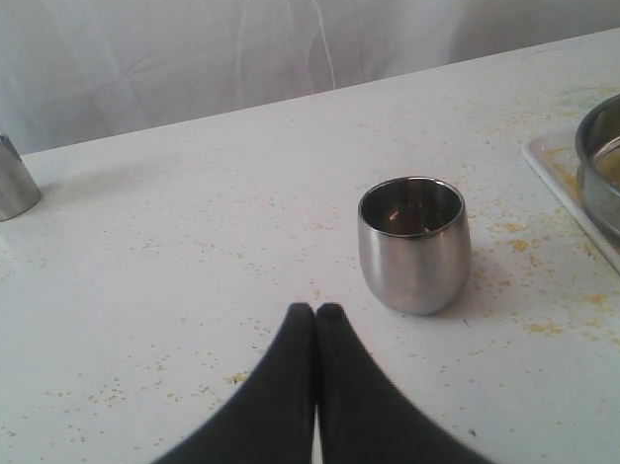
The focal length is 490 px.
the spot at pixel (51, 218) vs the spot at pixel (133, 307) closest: the spot at pixel (133, 307)
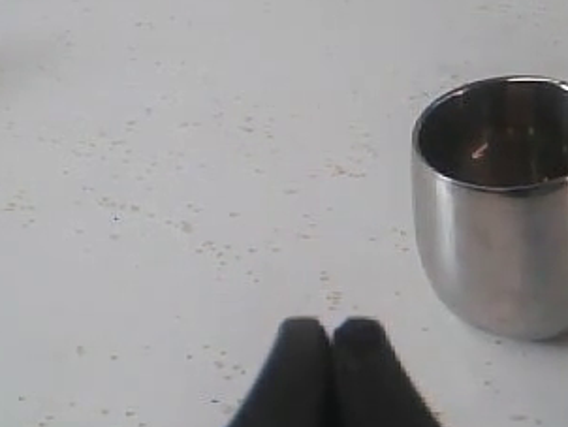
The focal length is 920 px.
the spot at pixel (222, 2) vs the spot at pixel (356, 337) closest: the spot at pixel (356, 337)
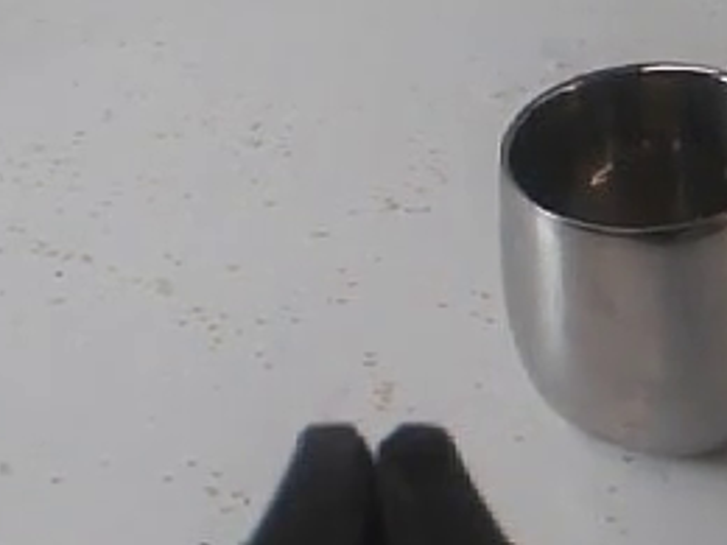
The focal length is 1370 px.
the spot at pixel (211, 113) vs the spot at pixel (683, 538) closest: the spot at pixel (683, 538)
